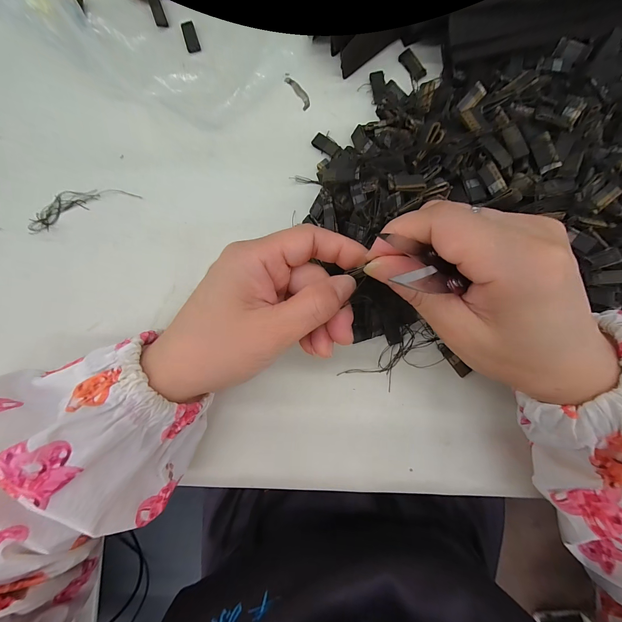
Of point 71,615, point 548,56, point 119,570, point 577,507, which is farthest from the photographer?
point 119,570

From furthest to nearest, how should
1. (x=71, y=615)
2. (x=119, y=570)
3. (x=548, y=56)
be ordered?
(x=119, y=570) > (x=548, y=56) > (x=71, y=615)

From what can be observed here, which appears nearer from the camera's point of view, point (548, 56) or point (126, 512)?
point (126, 512)

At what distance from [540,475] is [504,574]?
342 mm

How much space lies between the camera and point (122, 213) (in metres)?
0.21

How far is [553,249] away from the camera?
9.3 centimetres

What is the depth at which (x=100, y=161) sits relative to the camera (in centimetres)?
21.5

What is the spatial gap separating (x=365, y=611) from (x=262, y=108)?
32.4cm

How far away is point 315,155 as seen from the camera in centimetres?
20.9

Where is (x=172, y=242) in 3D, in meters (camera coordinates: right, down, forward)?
(-0.106, -0.052, 0.209)

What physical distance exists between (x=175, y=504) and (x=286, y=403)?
1.14 m

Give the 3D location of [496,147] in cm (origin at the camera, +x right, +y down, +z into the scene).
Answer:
(11.4, -10.0, 16.8)

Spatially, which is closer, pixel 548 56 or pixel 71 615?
pixel 71 615

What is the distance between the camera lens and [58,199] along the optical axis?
0.21 m

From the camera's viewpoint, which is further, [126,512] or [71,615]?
[71,615]

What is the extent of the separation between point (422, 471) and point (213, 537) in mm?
294

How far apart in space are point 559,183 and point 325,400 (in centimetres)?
20.0

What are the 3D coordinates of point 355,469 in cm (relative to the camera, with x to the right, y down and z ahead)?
(3.1, 10.9, 18.8)

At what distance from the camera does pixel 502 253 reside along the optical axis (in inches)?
3.85

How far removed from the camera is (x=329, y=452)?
7.50 inches

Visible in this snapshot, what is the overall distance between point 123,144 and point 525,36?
313mm

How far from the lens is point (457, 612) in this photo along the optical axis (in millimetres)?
140

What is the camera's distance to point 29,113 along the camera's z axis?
220 mm
